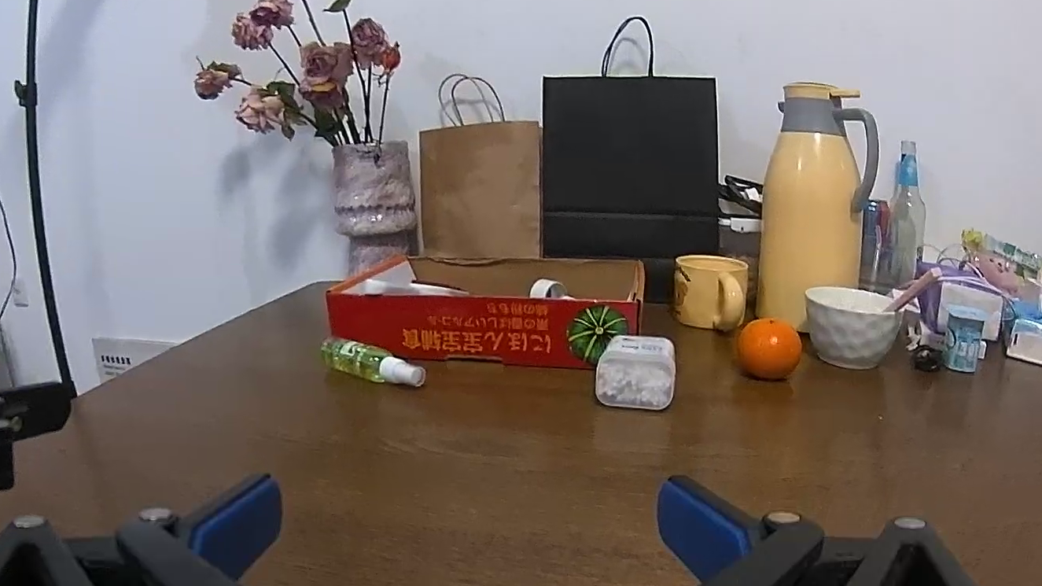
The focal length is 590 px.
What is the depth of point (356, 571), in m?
0.30
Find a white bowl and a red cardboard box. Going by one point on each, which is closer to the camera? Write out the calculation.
White bowl: pixel (852, 329), depth ~ 50.6 cm
Red cardboard box: pixel (498, 322), depth ~ 57.9 cm
Depths: 50.6 < 57.9
Closer to the camera: white bowl
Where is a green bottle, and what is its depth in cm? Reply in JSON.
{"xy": [353, 358], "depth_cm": 56.2}
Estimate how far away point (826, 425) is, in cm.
42.1
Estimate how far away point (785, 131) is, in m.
0.64
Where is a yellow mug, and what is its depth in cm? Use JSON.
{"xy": [712, 287], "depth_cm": 67.0}
